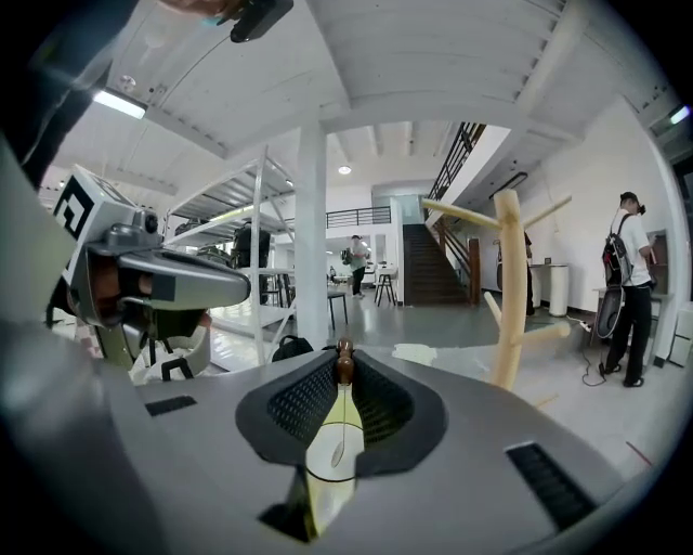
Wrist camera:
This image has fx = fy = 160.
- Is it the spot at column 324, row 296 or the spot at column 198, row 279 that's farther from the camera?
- Comparing how far the spot at column 324, row 296 and the spot at column 198, row 279 are from the camera, the farther is the spot at column 324, row 296.
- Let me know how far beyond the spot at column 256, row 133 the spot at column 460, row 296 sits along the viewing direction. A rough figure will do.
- In this image, the spot at column 460, row 296 is behind the spot at column 256, row 133 by roughly 1.5 m.
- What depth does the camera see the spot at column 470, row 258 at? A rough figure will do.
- From the viewpoint of this photo, the spot at column 470, row 258 is 2.8 m away.
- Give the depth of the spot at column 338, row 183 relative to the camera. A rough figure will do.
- Judging by eye, the spot at column 338, row 183 is 6.6 m from the camera.
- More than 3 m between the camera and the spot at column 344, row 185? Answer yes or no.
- yes
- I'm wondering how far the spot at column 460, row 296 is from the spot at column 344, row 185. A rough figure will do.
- Measured point to point, the spot at column 344, row 185 and the spot at column 460, row 296 are 6.0 m apart.
